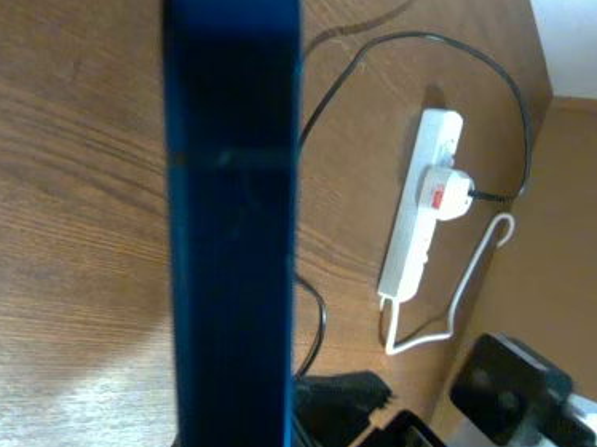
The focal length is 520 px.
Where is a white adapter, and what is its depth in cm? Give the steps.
Pixel: (436, 198)
Endpoints: (411, 298), (457, 115)
Apparent size = sqrt((457 - 411)^2 + (298 - 115)^2) = 189 px
True size ≈ 20.3 cm
Depth = focal length * true size / apparent size = 520 * 20.3 / 189 = 55.9 cm
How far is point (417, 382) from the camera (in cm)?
80.2
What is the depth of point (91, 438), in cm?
32.0
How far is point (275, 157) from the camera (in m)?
0.048
